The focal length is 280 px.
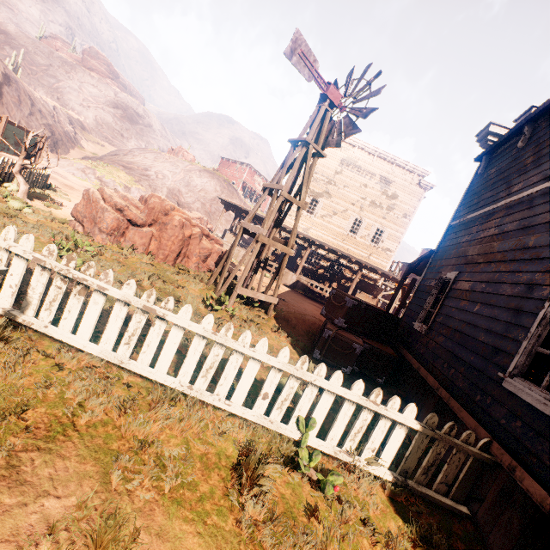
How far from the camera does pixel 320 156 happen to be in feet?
28.3

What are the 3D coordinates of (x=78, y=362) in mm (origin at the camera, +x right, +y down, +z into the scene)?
(-2296, 1020, 3215)

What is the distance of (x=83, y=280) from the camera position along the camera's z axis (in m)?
3.11

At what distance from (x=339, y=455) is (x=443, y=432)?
1312 millimetres

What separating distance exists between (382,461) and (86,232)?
31.1 feet

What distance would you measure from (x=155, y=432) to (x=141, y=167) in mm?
38269

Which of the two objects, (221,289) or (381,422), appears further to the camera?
(221,289)

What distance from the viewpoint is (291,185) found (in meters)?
8.67

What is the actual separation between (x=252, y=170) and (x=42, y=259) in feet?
179

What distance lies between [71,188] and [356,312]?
68.0 feet

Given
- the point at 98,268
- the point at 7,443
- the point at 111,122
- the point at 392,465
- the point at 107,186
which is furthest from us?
the point at 111,122

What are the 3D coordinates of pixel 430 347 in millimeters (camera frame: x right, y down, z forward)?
(3503, 1631, 6176)

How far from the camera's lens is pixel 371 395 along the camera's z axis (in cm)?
338

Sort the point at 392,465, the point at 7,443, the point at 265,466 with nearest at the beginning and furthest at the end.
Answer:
the point at 7,443 < the point at 265,466 < the point at 392,465

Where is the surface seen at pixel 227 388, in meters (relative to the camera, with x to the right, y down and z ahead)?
(-0.59, 1.40, 3.37)

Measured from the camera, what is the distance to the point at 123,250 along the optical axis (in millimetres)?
8195

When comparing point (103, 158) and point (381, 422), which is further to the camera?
point (103, 158)

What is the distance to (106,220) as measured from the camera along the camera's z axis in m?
8.33

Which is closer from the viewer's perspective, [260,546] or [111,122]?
[260,546]

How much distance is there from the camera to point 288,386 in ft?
11.1

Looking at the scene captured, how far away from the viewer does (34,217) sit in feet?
25.1

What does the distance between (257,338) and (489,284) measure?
4.79m

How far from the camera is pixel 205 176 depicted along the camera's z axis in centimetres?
3684
